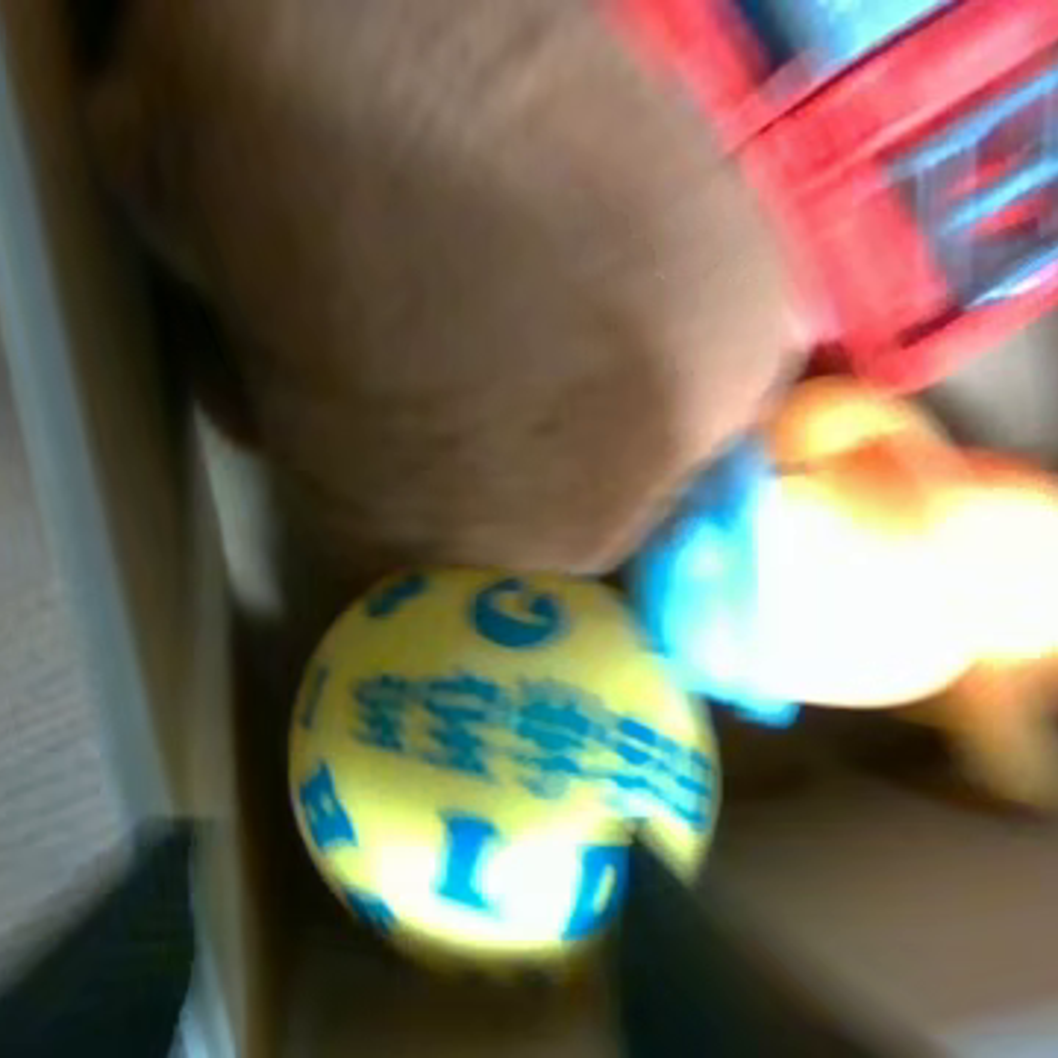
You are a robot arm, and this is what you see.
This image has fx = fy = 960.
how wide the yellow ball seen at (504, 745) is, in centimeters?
Best guess: 5.9cm.
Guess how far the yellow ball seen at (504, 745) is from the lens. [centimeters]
Its depth is about 12.2cm.
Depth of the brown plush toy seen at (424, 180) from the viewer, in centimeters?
Depth: 10.7cm.
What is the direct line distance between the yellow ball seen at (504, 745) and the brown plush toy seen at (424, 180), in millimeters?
Looks like 69mm.
